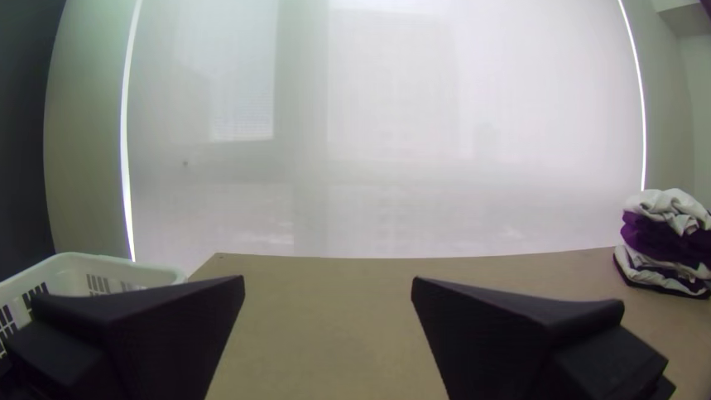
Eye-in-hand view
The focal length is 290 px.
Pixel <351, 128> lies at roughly 65 cm from the camera.
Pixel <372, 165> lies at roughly 67 cm from the camera.
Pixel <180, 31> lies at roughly 55 cm from the camera.
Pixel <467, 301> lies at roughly 7 cm from the camera.
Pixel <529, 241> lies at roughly 74 cm from the camera.
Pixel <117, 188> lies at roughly 64 cm from the camera.
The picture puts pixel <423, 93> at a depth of 64 cm.
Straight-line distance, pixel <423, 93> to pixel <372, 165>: 22 cm.
